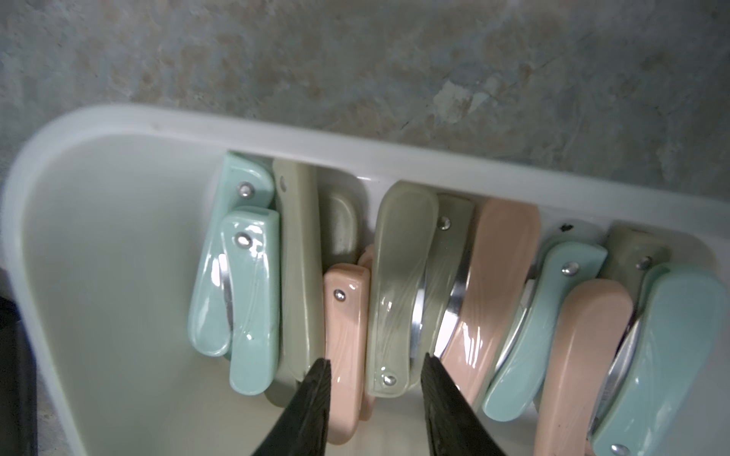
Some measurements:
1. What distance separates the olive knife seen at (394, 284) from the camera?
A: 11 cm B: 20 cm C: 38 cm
A
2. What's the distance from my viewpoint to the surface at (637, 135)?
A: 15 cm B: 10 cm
B
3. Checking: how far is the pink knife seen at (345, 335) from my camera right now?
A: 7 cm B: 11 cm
B
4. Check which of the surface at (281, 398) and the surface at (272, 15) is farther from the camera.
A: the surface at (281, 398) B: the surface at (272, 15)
A
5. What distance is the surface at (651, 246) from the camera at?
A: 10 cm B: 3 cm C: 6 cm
A
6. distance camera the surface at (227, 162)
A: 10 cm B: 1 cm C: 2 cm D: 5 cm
A
